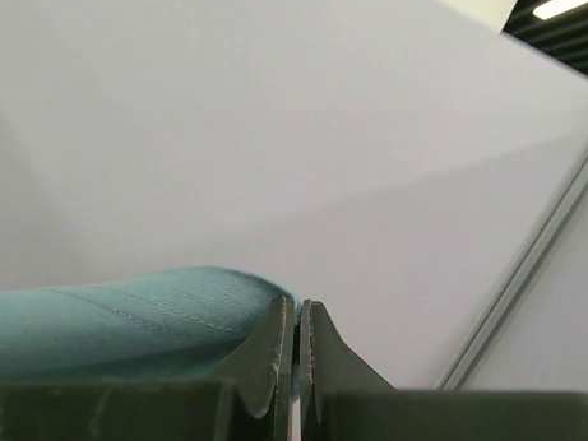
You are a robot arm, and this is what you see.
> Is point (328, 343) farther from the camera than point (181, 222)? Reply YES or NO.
NO.
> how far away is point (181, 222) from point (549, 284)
The estimated distance from point (181, 222) to point (549, 284) is 20.4 in.
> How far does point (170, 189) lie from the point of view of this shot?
In this image, the depth of point (170, 189) is roughly 28.4 in.
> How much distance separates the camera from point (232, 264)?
From the lens, point (232, 264) is about 29.0 in away.
